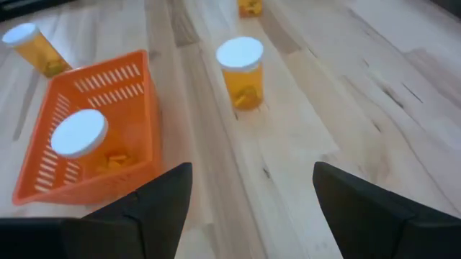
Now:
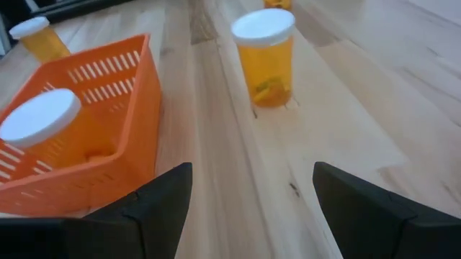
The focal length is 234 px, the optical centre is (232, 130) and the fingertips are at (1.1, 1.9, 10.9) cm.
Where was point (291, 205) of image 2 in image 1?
[265, 185]
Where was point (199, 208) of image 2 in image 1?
[201, 195]
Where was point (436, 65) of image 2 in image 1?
[366, 75]
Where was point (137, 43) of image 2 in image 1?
[136, 59]
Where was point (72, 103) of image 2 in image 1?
[103, 122]
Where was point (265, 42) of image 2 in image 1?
[242, 70]
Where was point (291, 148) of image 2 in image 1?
[264, 142]
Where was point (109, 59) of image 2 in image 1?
[111, 71]
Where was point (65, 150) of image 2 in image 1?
[96, 155]
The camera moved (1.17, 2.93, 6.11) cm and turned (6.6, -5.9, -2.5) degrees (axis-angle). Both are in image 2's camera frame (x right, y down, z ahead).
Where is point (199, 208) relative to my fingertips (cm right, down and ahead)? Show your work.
Match in image 1: (201, 195)
Lens distortion: small
Without the rotation = (201, 195) rotated by (-6.6, 5.9, 2.5) degrees = (221, 223)
Shift in x = 221 − 199 = 22 px
Pixels from centre = 221 − 232 = -11 px
Depth = (focal length × move right − pixels from centre × move ahead) ÷ shift = (234 × 1.17 − (-11) × 6.11) ÷ 22 = (273.78 − (-67.21)) ÷ 22 = 340.99 ÷ 22 = 15.5 cm
Right of the camera = (x − centre x) × depth ÷ focal length = (199 − 232) × 15.5 ÷ 234 = -2.2 cm
Down from the camera = (y − centre y) × depth ÷ focal length = (208 − 130) × 15.5 ÷ 234 = 5.2 cm
From the fingertips = (right, down, depth) − fingertips = (-2.2, 5.2, 15.5) − (1.1, 1.9, 10.9) = (-3.3, 3.3, 4.6) cm
Is that point where the fingertips would close? no
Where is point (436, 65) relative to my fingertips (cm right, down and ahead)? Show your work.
Match in image 1: (366, 75)
Lens distortion: small
Without the rotation = (366, 75) rotated by (-6.6, 5.9, 2.5) degrees = (399, 107)
Shift in y = 107 − 65 = 42 px
Pixels from centre = 107 − 130 = -23 px
Depth = (focal length × move down − pixels from centre × move ahead) ÷ shift = (234 × 2.93 − (-23) × 6.11) ÷ 42 = (685.62 − (-140.53)) ÷ 42 = 826.15 ÷ 42 = 19.7 cm
Right of the camera ≈ 17.5 cm
Down from the camera ≈ -5.6 cm
From the fingertips = (right, down, depth) − fingertips = (17.5, -5.6, 19.7) − (1.1, 1.9, 10.9) = (16.4, -7.5, 8.8) cm
Is that point where the fingertips would close? no
